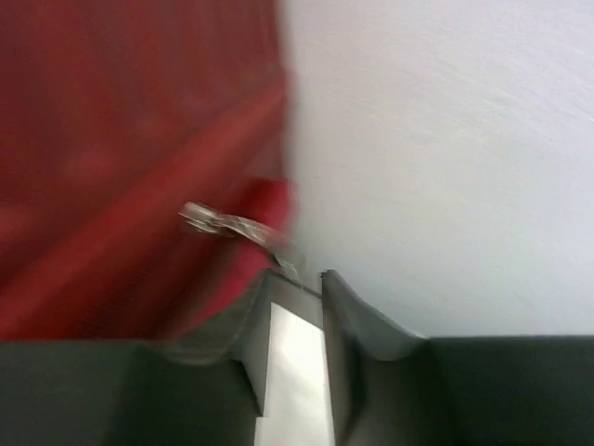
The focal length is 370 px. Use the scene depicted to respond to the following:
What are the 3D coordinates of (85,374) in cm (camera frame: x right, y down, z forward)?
(-1.9, 1.3, 3.2)

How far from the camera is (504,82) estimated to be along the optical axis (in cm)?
19.2

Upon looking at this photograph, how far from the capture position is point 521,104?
0.628 feet

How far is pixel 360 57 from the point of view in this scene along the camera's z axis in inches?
9.31

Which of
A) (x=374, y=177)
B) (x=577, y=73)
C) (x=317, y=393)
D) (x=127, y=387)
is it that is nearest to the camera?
(x=127, y=387)

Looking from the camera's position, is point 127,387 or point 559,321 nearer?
point 127,387

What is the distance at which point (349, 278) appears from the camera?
1.021 feet

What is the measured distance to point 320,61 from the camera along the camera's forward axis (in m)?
0.256

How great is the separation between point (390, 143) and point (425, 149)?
25mm

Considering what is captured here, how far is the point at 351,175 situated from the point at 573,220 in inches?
5.54

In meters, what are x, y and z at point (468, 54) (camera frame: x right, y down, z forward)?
(0.090, -0.095, 0.197)

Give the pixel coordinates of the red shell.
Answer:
[121,139]

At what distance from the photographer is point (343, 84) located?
252 mm

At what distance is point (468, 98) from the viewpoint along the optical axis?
0.206 m

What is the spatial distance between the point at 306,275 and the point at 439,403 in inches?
11.69

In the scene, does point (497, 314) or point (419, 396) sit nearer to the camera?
point (419, 396)

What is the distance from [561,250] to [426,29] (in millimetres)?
147

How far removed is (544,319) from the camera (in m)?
0.225
